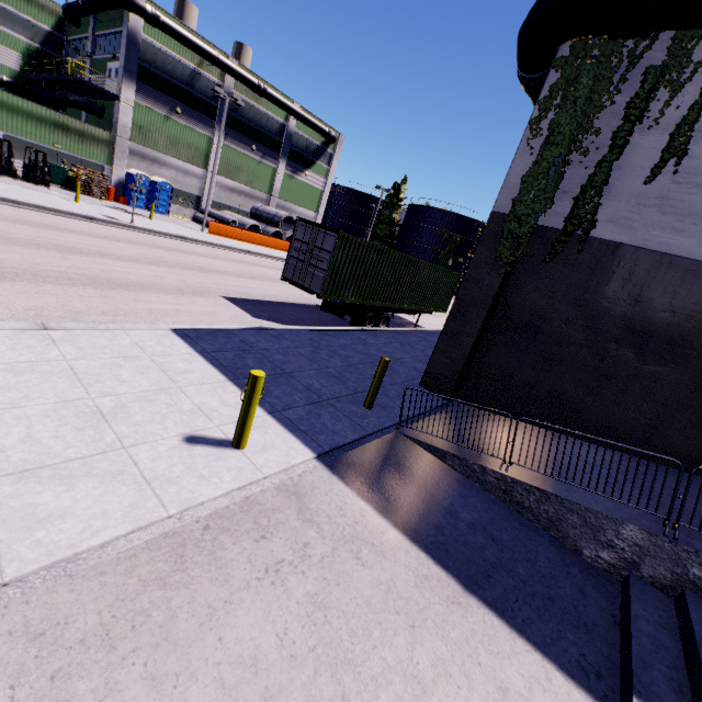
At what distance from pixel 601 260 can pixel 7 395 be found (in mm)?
10861

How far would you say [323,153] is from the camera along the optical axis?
44.4m

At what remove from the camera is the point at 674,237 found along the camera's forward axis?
7.07m

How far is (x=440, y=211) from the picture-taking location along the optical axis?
56.5 meters

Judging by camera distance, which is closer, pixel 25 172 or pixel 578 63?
pixel 578 63

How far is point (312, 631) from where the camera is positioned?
3.12m

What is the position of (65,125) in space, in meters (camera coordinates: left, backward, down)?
(21.46, -26.36, -16.93)

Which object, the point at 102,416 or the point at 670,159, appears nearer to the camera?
the point at 102,416

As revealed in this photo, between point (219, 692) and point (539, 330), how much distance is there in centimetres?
877

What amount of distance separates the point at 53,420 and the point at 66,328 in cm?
306

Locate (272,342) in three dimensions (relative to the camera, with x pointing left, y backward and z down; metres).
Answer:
(2.13, -9.55, -0.22)

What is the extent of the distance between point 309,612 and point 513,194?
907 cm

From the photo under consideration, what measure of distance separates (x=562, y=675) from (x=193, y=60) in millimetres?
42204

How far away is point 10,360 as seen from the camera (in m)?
5.25

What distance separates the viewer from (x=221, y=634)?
287cm

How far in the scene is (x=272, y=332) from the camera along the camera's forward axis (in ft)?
33.9

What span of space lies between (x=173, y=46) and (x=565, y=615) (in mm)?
41468

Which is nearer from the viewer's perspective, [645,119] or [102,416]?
[102,416]

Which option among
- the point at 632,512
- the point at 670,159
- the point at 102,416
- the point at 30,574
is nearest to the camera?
the point at 30,574

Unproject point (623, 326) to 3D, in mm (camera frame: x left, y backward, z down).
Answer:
(-5918, -7621, -536)

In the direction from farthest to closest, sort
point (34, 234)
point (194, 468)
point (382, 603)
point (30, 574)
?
point (34, 234) → point (194, 468) → point (382, 603) → point (30, 574)

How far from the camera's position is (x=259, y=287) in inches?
661

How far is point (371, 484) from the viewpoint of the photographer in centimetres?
530
